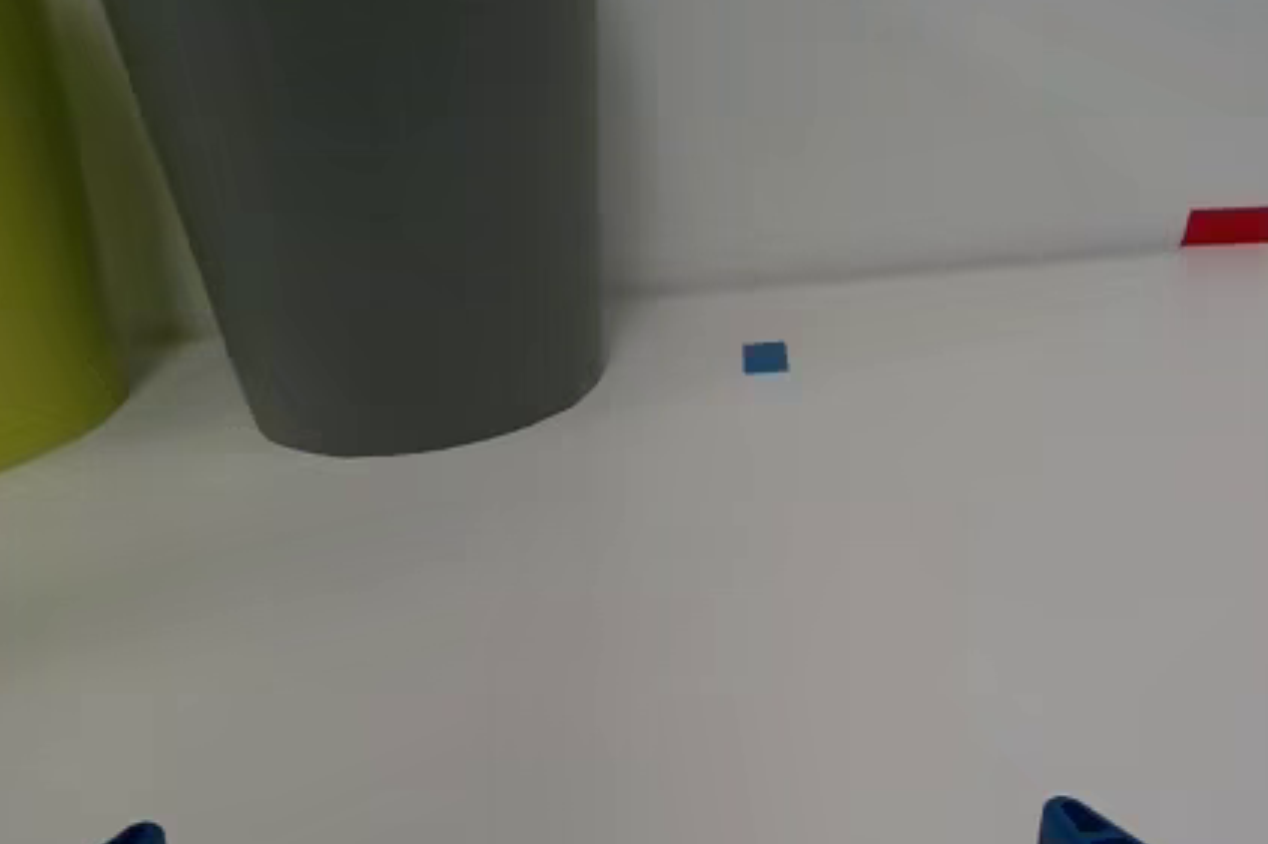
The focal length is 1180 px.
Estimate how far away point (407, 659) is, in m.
0.33
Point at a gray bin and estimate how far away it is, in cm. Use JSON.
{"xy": [368, 70], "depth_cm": 38.9}
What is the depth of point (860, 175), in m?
0.58
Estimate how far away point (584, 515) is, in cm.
39.8
